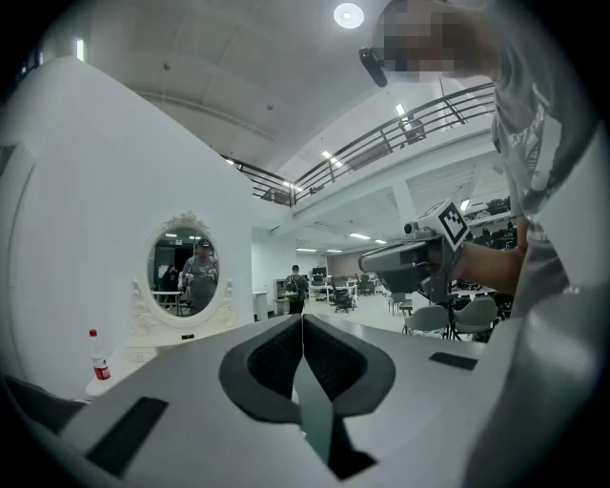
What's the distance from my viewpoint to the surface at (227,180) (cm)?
Around 101.7 cm.

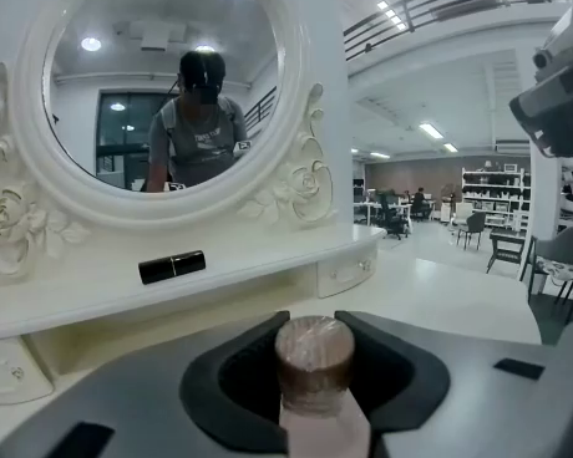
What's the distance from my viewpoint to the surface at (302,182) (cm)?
Around 35.8 cm.

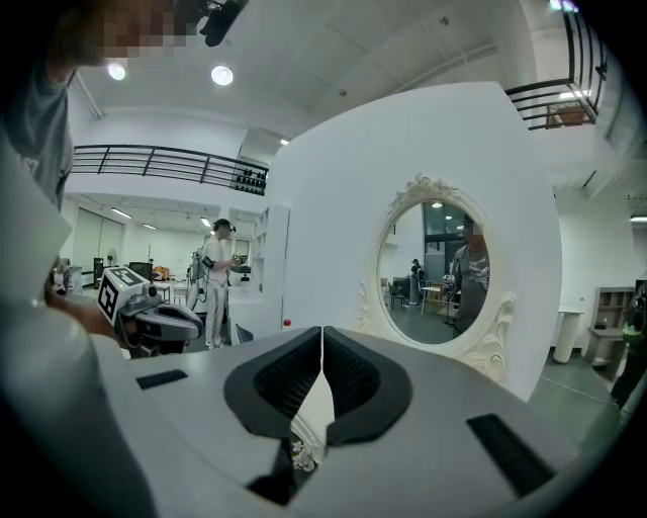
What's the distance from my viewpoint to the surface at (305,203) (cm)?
Around 141.4 cm.

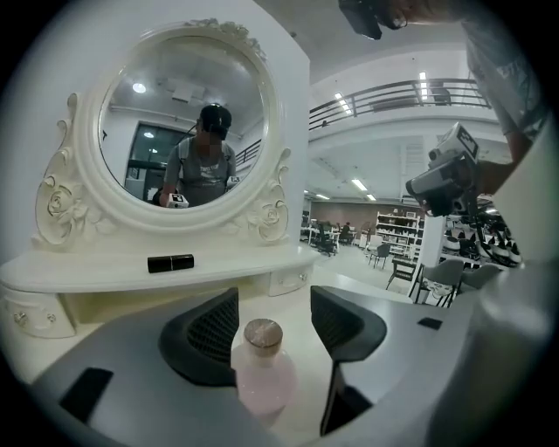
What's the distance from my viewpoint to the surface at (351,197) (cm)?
Around 473.2 cm.

